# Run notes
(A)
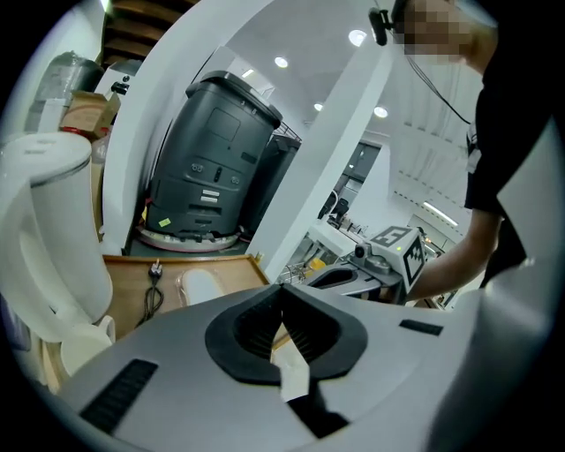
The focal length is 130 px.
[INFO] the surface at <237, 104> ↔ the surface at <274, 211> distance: 64.2 cm
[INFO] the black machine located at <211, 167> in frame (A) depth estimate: 62.3 cm
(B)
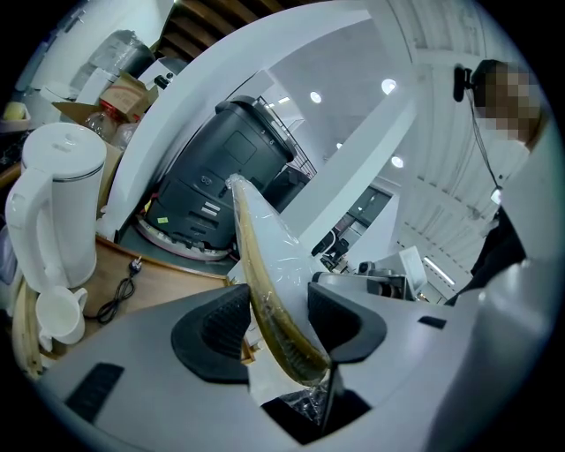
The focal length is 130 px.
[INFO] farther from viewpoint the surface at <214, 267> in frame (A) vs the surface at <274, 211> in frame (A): the surface at <274, 211> in frame (A)
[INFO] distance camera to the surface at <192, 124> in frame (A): 46.7 cm
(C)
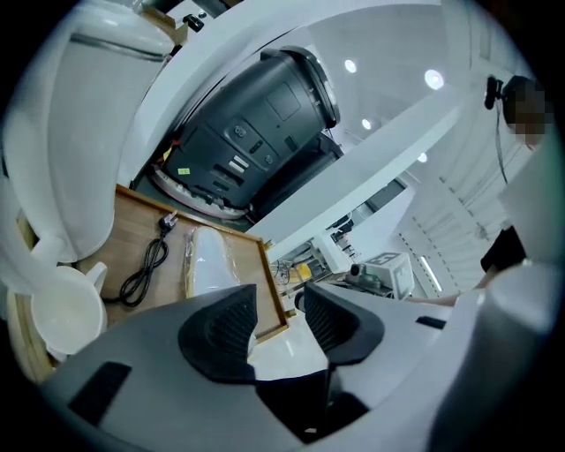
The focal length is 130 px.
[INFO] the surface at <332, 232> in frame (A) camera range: 113.8 cm
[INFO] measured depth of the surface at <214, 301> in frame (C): 6.3 cm
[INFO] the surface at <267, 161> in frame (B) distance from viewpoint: 78.0 cm
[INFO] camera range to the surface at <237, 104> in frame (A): 52.2 cm
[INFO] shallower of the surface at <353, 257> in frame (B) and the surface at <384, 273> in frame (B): the surface at <384, 273> in frame (B)
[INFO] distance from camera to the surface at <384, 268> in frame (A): 14.4 cm
